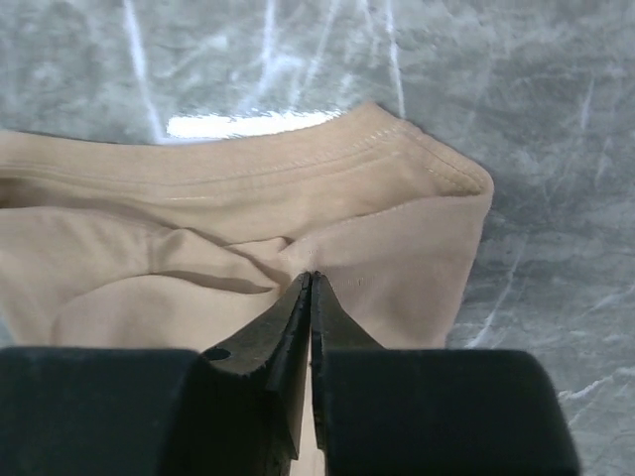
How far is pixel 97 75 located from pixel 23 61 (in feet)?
0.130

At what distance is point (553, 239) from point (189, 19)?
0.172 m

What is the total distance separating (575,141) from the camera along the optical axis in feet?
0.467

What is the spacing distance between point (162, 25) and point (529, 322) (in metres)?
0.199

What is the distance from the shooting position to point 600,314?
15.7 cm

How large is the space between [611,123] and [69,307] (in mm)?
255

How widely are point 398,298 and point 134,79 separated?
0.150m

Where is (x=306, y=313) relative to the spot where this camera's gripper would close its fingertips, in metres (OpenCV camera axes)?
(0.000, 0.003, -0.040)

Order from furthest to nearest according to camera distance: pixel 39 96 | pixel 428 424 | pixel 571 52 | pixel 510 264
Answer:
pixel 39 96
pixel 510 264
pixel 571 52
pixel 428 424

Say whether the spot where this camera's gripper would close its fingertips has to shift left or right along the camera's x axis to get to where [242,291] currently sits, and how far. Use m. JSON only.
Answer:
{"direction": "left", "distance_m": 0.032}

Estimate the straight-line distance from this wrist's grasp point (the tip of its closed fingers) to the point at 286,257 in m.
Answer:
0.025

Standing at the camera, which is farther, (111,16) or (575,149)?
(111,16)

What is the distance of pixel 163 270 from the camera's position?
18.3 cm

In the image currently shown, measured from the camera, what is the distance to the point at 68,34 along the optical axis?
17.2 cm

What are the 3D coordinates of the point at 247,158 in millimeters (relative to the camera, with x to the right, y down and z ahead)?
(-33, -33, 166)

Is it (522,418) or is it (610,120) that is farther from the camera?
(610,120)

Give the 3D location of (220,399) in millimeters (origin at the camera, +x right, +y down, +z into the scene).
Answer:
(-11, 17, 40)

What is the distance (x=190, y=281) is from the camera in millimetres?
181

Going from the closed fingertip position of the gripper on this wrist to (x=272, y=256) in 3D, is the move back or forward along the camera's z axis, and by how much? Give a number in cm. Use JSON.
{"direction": "forward", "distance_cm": 2.4}

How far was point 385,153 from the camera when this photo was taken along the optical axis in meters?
0.150

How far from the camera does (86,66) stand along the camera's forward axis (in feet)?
0.572

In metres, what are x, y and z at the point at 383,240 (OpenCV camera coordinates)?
(0.023, 0.002, 0.157)

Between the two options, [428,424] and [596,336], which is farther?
[596,336]

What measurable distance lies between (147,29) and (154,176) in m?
0.062

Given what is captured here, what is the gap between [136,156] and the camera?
0.177 metres

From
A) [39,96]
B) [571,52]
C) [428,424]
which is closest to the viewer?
[428,424]

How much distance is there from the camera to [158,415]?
3.1cm
